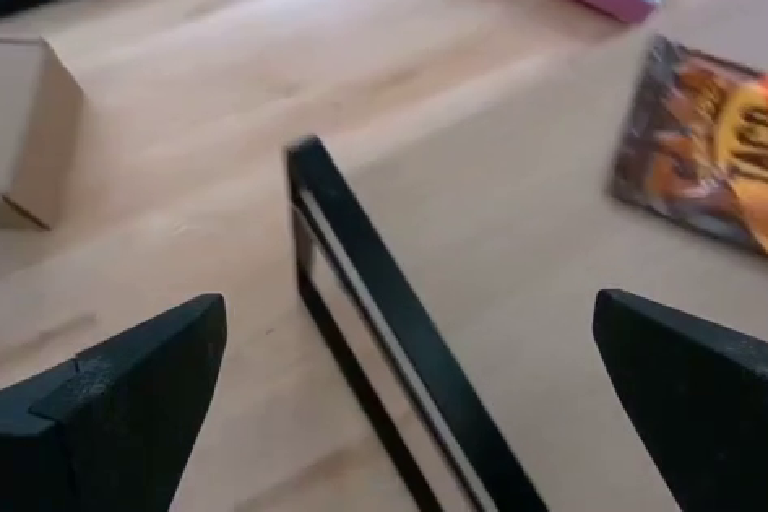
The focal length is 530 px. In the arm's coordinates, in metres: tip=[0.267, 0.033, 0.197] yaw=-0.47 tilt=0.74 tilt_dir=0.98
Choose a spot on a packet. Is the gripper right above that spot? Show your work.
Packet: pixel (742, 160)
Where the gripper would land: (384, 337)
Offset right in the image: about 0.139 m
Offset up in the image: about 0.069 m
Image right, in the arm's axes = (cos(yaw), sin(yaw)) = (cos(-0.47), sin(-0.47)) = (0.892, -0.453)
Image up, in the arm's axes = (-sin(yaw), cos(yaw)) = (0.453, 0.892)
Move = offset right * image right + offset up * image up = 0.139 * (0.892, -0.453) + 0.069 * (0.453, 0.892) = (0.155, -0.001) m
Goal = tip + move = (0.267, 0.033) + (0.155, -0.001) = (0.422, 0.032) m
Distance to move = sqrt(0.155^2 + (-0.001)^2) = 0.155 m
Lined up (within 0.02 m)? 0.155 >= 0.02, so no
